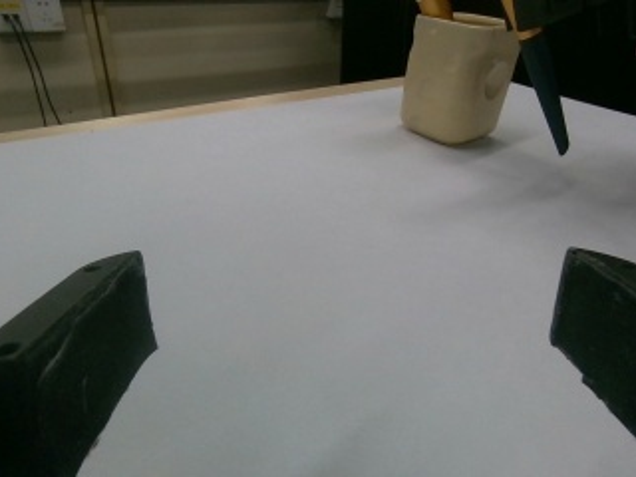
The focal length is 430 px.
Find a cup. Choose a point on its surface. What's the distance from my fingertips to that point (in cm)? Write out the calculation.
Where the fingertips would meet: pixel (345, 267), depth ≈ 11.4 cm
Cup: pixel (464, 50), depth ≈ 37.4 cm
Forward = object depth − fingertip depth = 37.4 − 11.4 = 26.0 cm
Right of the fingertips ≈ 12.6 cm
Down from the fingertips ≈ -17.2 cm
Distance = √(forward² + right² + down²) = √(26.0² + 12.6² + (-17.2)²) = 33.6 cm
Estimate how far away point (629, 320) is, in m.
0.073
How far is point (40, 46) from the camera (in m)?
1.221
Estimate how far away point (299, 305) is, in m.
0.226
